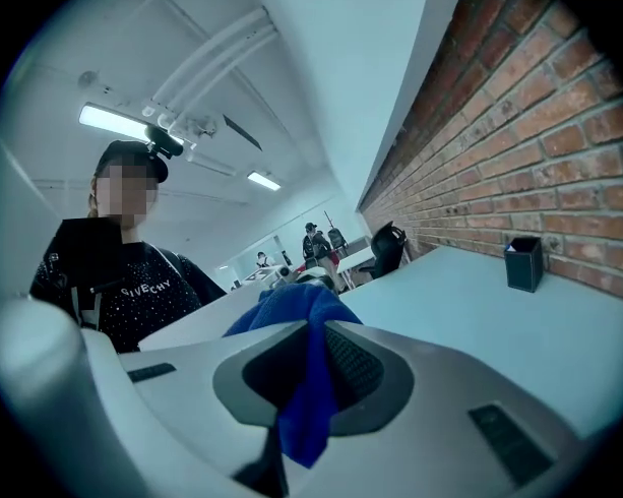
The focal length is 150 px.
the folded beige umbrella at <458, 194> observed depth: not found
direct distance the spot at <398, 282>–the cloth at <316, 383>: 0.80m
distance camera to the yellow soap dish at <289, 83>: not found
range to the spot at <240, 156>: 2.11m
